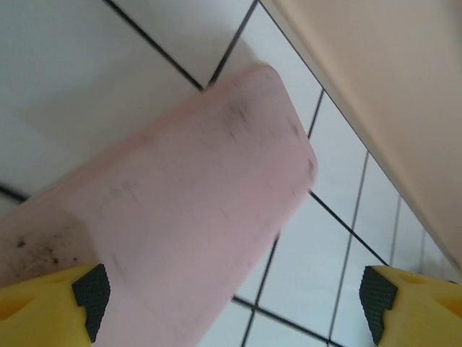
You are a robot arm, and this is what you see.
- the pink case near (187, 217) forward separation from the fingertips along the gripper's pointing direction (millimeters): 49
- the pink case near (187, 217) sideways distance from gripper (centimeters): left 2.3
